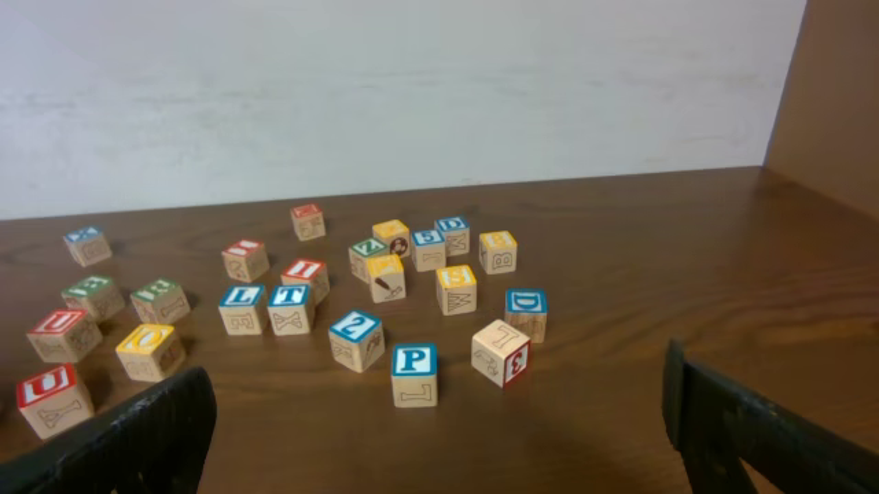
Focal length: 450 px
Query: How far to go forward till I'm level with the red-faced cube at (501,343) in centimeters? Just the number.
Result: 18.2
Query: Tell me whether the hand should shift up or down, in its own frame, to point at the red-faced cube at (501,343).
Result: down
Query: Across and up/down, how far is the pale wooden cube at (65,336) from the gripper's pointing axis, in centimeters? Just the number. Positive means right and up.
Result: (-28.5, -13.3)
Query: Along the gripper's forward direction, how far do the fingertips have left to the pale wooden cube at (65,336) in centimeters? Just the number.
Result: 20.4
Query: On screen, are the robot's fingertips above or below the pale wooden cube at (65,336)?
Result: below
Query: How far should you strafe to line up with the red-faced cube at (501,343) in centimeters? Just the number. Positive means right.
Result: +4.5
